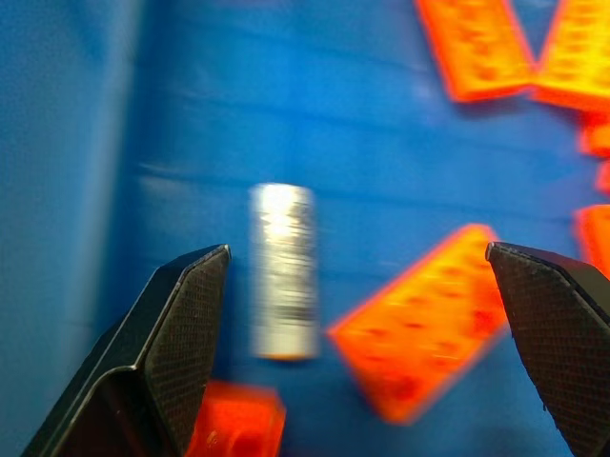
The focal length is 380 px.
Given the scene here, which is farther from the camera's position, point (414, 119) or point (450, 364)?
point (414, 119)

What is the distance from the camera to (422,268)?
119 mm

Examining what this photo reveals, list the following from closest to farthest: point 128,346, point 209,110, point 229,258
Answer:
point 128,346, point 229,258, point 209,110

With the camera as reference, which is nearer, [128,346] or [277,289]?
[128,346]

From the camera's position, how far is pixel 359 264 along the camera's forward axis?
0.117 meters

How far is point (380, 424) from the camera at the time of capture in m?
0.102

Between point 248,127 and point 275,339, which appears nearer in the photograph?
point 275,339

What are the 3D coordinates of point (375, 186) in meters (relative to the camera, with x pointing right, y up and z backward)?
(0.025, 0.014, -0.129)

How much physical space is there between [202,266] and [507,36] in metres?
0.145

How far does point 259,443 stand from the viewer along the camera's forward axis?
0.285 ft

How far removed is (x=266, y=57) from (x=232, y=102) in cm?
2.3

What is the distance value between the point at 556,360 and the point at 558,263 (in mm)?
19

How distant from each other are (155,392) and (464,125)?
139 millimetres

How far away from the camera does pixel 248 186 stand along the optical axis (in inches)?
4.57

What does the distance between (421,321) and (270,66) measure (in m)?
0.098

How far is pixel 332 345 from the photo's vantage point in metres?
0.107

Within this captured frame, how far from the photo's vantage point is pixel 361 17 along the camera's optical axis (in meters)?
0.147

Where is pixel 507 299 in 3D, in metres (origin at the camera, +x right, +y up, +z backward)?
(0.052, -0.018, -0.095)

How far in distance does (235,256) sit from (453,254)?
70 millimetres

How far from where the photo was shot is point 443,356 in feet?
0.358

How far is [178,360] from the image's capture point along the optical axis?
6.9 cm

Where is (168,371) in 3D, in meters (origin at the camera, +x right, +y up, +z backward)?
(-0.023, -0.025, -0.065)

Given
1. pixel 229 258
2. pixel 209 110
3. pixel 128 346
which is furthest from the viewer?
pixel 209 110
